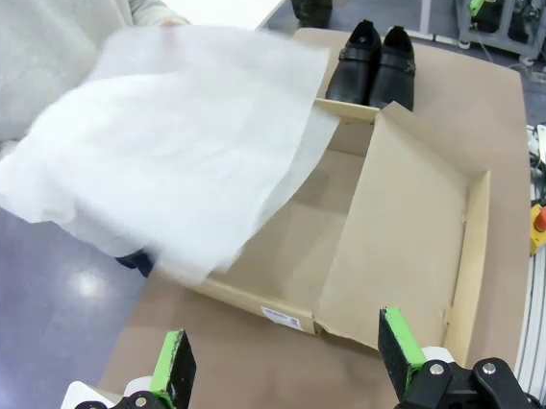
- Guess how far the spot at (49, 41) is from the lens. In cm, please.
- roughly 36.6 cm
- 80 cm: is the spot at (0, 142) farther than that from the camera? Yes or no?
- no
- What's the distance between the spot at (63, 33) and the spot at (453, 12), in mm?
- roughly 2853 mm
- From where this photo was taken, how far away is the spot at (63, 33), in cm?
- roughly 37.9 cm
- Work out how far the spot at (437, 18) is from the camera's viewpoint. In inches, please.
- roughly 87.2 in
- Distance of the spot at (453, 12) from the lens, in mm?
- roughly 2242 mm
